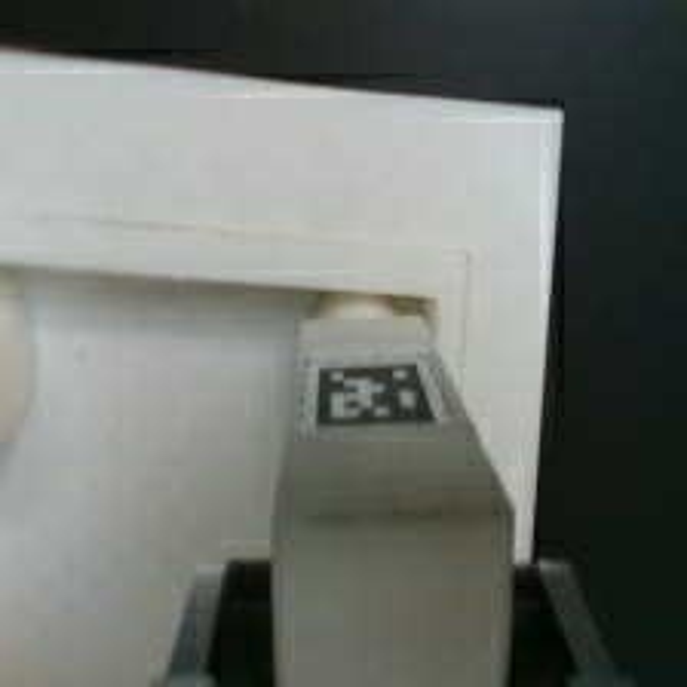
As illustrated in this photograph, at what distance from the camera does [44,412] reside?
0.149 m

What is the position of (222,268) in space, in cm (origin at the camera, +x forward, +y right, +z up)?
(11.9, -3.1, 1.0)

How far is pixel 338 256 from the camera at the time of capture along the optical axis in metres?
0.119

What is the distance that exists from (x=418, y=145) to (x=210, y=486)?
0.292 ft

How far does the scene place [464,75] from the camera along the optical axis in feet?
0.461

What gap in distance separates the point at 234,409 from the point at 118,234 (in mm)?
47

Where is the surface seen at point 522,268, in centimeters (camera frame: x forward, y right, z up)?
(12.0, 4.3, 1.0)

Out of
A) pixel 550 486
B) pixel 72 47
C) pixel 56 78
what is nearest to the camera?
pixel 56 78

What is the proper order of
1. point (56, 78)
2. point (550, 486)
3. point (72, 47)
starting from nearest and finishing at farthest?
point (56, 78) < point (72, 47) < point (550, 486)

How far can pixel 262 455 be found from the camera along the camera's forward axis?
0.153 m

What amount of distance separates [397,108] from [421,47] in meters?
0.031

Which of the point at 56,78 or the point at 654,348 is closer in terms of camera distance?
the point at 56,78

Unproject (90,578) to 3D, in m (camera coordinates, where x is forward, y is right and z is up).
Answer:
(0.157, -0.083, -0.044)

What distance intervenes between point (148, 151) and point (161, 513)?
7.0 cm

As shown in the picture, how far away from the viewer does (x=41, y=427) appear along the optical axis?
5.91 inches

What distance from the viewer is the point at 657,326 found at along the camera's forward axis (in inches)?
5.96

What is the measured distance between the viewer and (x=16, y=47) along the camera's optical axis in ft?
0.452

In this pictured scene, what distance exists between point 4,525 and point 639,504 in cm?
20.5

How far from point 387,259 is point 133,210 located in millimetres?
62

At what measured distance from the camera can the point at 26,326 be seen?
14.2 cm

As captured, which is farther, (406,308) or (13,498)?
(13,498)

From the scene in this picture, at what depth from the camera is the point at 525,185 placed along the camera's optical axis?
4.63 inches

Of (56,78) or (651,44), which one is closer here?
(56,78)
